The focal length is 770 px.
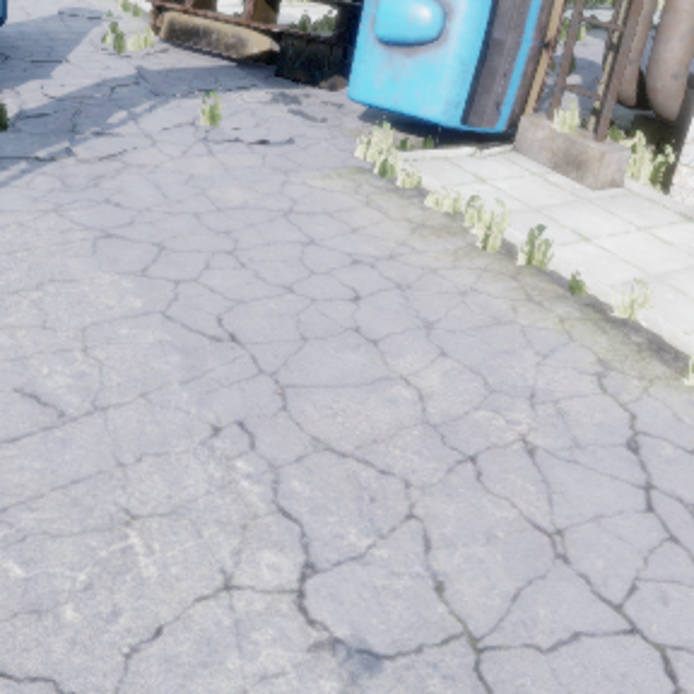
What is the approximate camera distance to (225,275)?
7.79 metres

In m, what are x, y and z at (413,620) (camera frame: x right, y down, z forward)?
(0.37, 1.55, 4.68)

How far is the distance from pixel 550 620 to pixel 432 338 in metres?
3.01

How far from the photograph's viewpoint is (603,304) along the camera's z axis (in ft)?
26.9

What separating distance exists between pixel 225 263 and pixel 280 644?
4446 millimetres

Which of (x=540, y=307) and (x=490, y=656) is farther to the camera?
(x=540, y=307)

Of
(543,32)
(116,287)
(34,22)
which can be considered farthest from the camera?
(34,22)

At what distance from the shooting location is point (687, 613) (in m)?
4.98

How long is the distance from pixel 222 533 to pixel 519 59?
9.26 m

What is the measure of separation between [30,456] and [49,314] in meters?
1.87

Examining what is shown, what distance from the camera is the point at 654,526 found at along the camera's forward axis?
556 cm

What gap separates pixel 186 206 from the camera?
910 cm

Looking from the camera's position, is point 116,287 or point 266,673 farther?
point 116,287

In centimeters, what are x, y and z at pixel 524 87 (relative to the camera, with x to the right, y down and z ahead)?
(281, -417, 1198)

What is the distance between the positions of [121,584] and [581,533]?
3.00m

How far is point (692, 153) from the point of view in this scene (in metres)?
10.5

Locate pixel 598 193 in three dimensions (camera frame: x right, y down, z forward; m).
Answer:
(3.61, -2.26, 11.04)

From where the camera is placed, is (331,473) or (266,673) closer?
(266,673)

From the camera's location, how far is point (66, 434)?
559 cm

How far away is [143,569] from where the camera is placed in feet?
15.5

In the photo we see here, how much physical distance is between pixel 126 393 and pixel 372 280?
302cm

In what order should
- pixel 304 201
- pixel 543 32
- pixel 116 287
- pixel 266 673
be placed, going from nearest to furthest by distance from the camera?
pixel 266 673 → pixel 116 287 → pixel 304 201 → pixel 543 32

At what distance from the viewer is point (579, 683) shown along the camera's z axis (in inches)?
177
